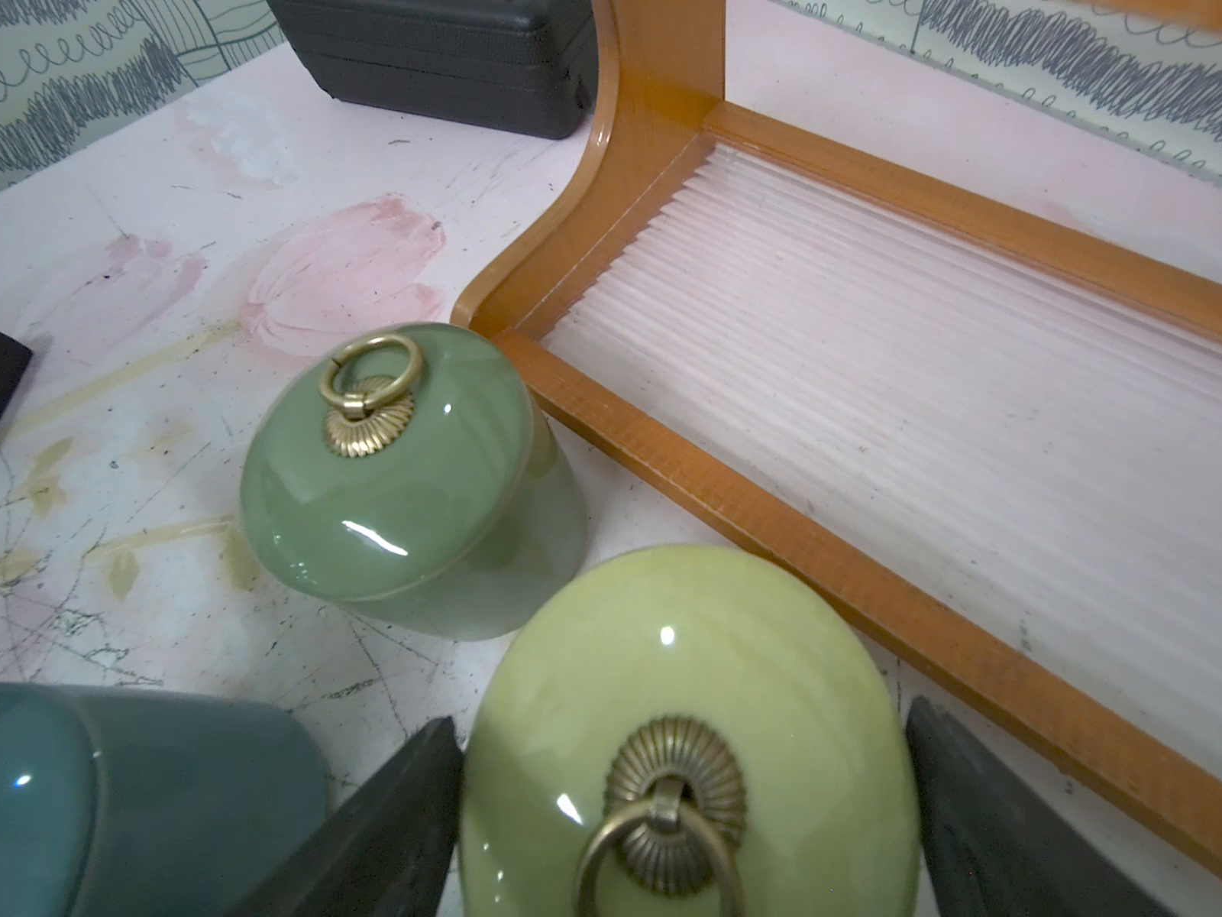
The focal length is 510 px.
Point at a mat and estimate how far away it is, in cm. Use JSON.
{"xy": [191, 237], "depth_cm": 29.3}
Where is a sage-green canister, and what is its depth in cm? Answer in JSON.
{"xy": [398, 476], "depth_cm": 11.9}
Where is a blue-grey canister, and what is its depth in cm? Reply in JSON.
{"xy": [114, 785], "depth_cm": 10.7}
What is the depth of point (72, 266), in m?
0.289
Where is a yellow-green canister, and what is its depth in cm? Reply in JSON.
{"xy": [692, 660], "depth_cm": 8.8}
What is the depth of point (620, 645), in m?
0.091
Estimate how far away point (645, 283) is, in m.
0.251
